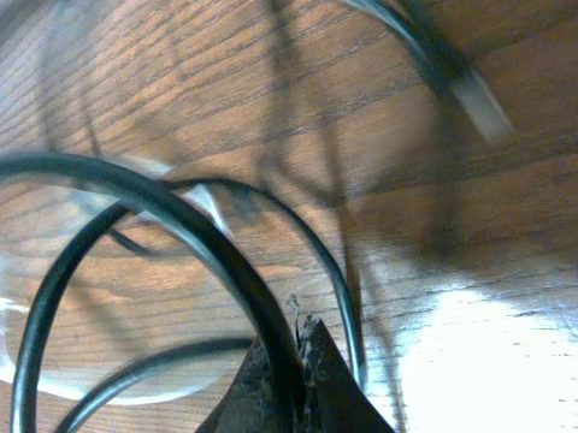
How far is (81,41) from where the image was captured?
0.612ft

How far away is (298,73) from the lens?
13.0 centimetres

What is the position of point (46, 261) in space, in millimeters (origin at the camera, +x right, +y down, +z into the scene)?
(-145, 27, 230)

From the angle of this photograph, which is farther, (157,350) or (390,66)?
(157,350)

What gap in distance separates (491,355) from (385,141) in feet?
0.228

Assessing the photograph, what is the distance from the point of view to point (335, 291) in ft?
0.443

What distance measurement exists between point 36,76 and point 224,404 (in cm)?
22.2

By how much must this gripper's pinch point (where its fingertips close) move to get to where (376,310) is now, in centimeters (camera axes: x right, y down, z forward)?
(3.0, -0.3, 3.3)

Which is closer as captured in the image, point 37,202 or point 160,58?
point 160,58

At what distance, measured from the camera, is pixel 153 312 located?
0.187 meters

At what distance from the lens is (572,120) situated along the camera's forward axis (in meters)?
0.095

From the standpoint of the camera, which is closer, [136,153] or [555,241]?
[555,241]

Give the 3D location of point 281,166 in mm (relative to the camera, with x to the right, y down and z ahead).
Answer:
(-3, -18, 139)

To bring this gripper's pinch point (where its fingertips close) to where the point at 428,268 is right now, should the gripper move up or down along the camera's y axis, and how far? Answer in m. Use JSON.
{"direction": "up", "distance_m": 0.019}

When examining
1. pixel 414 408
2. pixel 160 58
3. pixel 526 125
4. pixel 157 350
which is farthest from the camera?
pixel 157 350

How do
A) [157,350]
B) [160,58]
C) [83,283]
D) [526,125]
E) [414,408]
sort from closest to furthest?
[526,125]
[414,408]
[160,58]
[157,350]
[83,283]

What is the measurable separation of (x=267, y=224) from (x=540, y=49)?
9.6cm

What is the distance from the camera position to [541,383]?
0.106m

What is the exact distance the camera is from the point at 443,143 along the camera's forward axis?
0.110m

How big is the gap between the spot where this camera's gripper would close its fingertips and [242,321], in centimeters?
6.7

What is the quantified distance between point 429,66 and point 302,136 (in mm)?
44

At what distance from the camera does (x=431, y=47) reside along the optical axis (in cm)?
10.8

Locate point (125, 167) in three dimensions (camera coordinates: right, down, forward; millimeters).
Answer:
(-74, -22, 177)

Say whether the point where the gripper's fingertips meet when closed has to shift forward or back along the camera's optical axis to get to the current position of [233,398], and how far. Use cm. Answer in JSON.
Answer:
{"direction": "back", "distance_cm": 3.0}

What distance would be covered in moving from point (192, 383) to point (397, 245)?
0.119 meters

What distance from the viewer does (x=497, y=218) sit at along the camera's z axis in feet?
0.348

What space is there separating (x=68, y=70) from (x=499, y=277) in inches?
8.32
